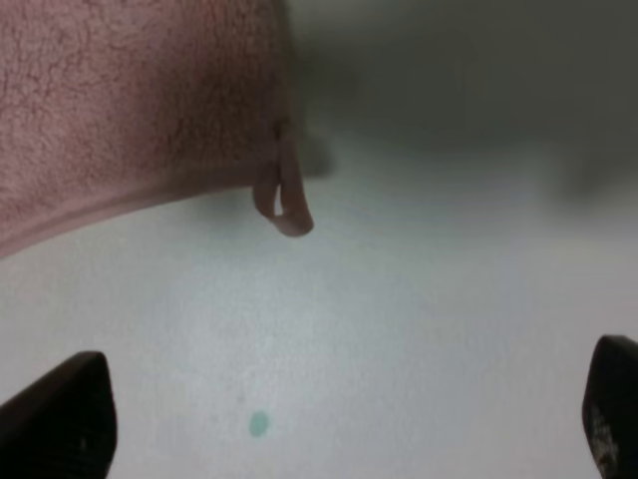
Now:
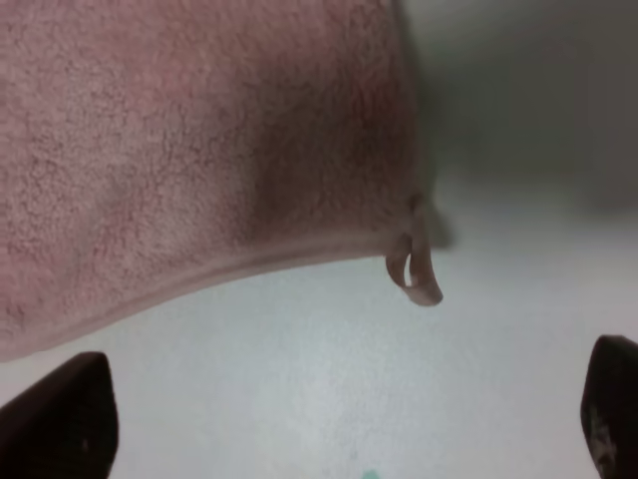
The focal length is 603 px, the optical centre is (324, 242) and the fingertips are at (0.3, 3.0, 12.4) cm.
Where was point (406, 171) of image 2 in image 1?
[267, 92]
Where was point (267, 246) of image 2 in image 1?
[125, 184]
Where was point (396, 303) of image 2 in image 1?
[269, 236]
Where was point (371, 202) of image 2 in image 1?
[232, 128]
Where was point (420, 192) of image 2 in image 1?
[286, 116]
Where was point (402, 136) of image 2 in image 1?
[259, 53]
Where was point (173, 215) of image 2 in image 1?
[16, 153]
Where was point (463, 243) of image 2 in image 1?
[338, 170]
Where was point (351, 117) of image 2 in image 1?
[203, 34]
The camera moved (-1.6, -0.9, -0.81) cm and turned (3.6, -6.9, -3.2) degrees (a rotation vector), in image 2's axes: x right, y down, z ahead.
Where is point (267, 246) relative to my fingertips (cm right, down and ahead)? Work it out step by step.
Match in image 1: (125, 184)
Lens distortion: small
Corrected for the turn = (125, 184) rotated by (-3.6, 6.9, 3.2) degrees = (206, 215)
Parallax in x = 206 - 267 = -61 px
Pixels from centre = 206 - 324 = -118 px
Depth = (focal length × move right - pixels from centre × move ahead) / parallax = (603 × (-1.6) - (-118) × (-0.81)) / (-61) = (-964.8 - 95.58) / (-61) = -1060.38 / (-61) = 17.4 cm
Right of the camera = (x - centre x) × depth / focal length = (267 - 324) × 17.4 / 603 = -1.6 cm
Down from the camera = (y - centre y) × depth / focal length = (246 - 242) × 17.4 / 603 = 0.1 cm
Offset = (right, down, depth) - fingertips = (-1.6, 0.1, 17.4) - (0.3, 3.0, 12.4) = (-1.9, -2.9, 5.0) cm
Would the fingertips close on that exact spot? no
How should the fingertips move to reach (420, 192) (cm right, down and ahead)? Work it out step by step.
Match in image 1: (286, 116)
Lens distortion: small
Corrected for the turn = (286, 116) rotated by (-3.6, 6.9, 3.2) degrees = (365, 155)
Parallax in x = 365 - 420 = -55 px
Pixels from centre = 365 - 324 = 41 px
Depth = (focal length × move right - pixels from centre × move ahead) / parallax = (603 × (-1.6) - 41 × (-0.81)) / (-55) = (-964.8 - (-33.21)) / (-55) = -931.59 / (-55) = 16.9 cm
Right of the camera = (x - centre x) × depth / focal length = (420 - 324) × 16.9 / 603 = 2.7 cm
Down from the camera = (y - centre y) × depth / focal length = (192 - 242) × 16.9 / 603 = -1.4 cm
Offset = (right, down, depth) - fingertips = (2.7, -1.4, 16.9) - (0.3, 3.0, 12.4) = (2.4, -4.4, 4.5) cm
Would the fingertips close on that exact spot? no
